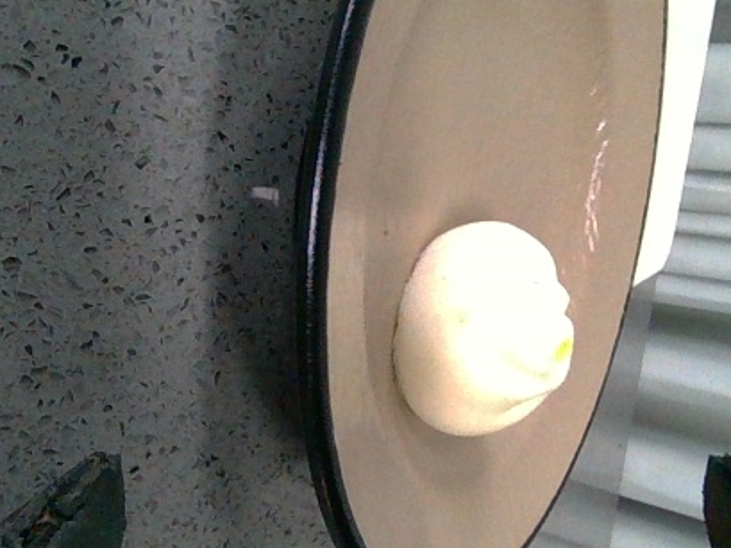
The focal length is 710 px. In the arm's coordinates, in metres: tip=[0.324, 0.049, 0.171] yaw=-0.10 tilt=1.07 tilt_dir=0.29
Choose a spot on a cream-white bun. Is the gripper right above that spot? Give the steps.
Cream-white bun: pixel (487, 336)
Spot straight below the gripper: (70, 396)
Gap right in the image ≈ 0.079 m
Gap up in the image ≈ 0.005 m
Image right, in the arm's axes = (cos(yaw), sin(yaw)) = (cos(-0.10), sin(-0.10)) = (0.995, -0.100)
Image up, in the arm's axes = (-sin(yaw), cos(yaw)) = (0.100, 0.995)
Move = gap right × image right + gap up × image up = 0.079 × (0.995, -0.100) + 0.005 × (0.100, 0.995) = (0.079, -0.003) m
Target = tip + move = (0.324, 0.049) + (0.079, -0.003) = (0.403, 0.046) m
Length of the move = √(0.079² + (-0.003)²) = 0.079 m
Lined up (within 0.02 m)? 0.079 ≥ 0.02, so no
